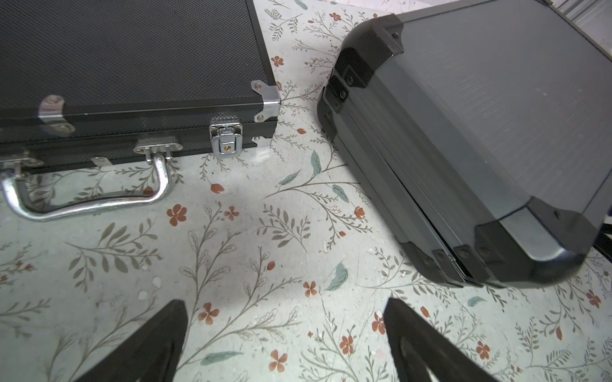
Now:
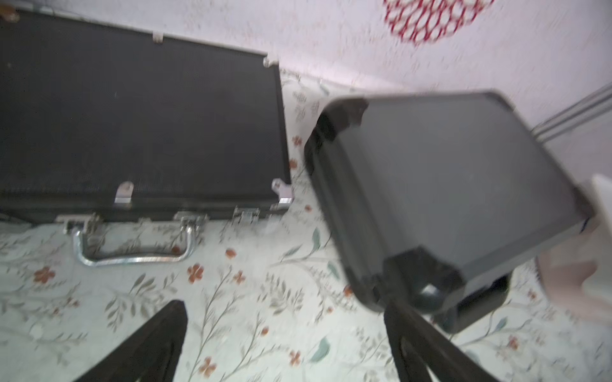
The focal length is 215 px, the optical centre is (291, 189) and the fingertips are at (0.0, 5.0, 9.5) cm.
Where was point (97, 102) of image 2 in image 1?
out of view
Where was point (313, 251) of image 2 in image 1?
[314, 176]
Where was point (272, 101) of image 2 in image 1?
[239, 2]
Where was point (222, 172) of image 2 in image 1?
[185, 79]
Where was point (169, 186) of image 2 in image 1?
[113, 97]
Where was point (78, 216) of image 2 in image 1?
[5, 159]
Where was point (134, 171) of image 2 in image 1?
[62, 83]
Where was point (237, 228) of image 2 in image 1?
[221, 160]
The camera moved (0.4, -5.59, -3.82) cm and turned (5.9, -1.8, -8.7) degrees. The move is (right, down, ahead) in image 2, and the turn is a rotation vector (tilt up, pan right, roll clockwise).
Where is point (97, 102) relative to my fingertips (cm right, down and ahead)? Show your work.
Match in image 1: out of view, so can't triangulate
Depth by eye ≈ 20.5 cm
Right of the camera ≈ -18.5 cm
Down from the camera ≈ -7.8 cm
From the fingertips = (right, down, depth) − fingertips = (-18.5, -7.8, 20.5) − (0.0, 5.0, 9.5) = (-18.5, -12.8, 11.0) cm
Between the fingers? no
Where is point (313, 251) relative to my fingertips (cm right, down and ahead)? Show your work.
Match in image 1: (314, 176)
Lens distortion: small, but non-square pixels can throw off triangulation
Depth by eye ≈ 25.4 cm
Right of the camera ≈ 2.6 cm
Down from the camera ≈ 6.9 cm
From the fingertips = (right, down, depth) − fingertips = (2.6, 6.9, 25.4) − (0.0, 5.0, 9.5) = (2.6, 1.9, 15.9) cm
Between the fingers? no
